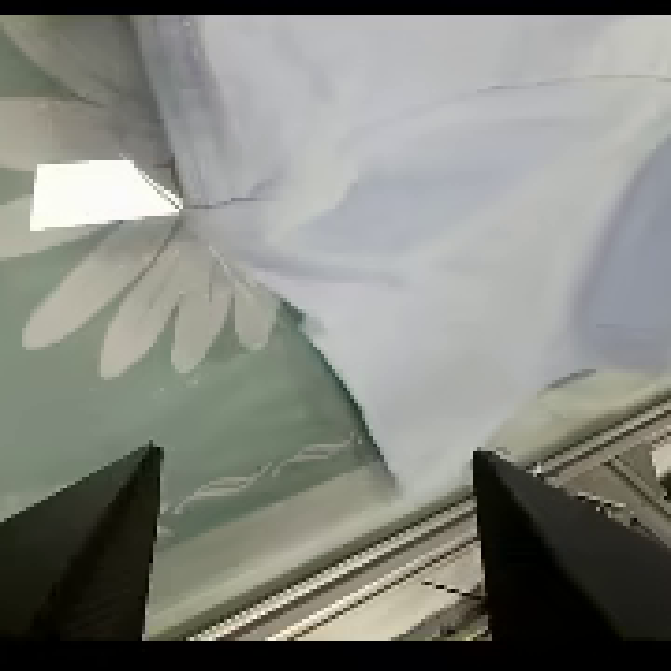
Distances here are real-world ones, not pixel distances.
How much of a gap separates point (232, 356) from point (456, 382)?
0.363ft

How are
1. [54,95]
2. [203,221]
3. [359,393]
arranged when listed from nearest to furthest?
[54,95]
[203,221]
[359,393]

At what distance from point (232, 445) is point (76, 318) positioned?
8.1cm

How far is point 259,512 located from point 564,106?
0.157m

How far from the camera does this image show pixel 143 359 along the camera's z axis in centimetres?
21.2

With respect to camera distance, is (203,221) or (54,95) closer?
(54,95)

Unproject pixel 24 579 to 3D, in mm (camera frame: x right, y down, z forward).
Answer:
(-27, 21, 77)

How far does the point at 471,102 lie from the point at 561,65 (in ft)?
0.119

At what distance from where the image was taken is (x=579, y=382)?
15.91 inches

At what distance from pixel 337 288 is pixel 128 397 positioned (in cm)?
6.2

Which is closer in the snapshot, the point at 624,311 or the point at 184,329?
the point at 184,329

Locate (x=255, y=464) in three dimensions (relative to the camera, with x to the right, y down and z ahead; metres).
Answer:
(-0.024, 0.039, 0.271)

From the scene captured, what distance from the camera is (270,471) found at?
0.279m

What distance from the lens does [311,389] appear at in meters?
0.266

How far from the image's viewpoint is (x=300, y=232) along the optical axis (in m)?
0.221

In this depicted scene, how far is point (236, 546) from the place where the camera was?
0.968 feet

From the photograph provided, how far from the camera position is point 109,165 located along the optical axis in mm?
171

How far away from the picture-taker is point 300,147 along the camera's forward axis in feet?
0.659

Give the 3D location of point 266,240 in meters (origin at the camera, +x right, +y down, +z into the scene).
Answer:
(-0.017, -0.023, 0.215)

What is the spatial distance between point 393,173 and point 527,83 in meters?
0.048

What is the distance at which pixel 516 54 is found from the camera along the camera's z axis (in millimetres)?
233

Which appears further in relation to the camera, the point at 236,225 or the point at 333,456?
the point at 333,456

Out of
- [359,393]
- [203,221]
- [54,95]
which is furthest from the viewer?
[359,393]
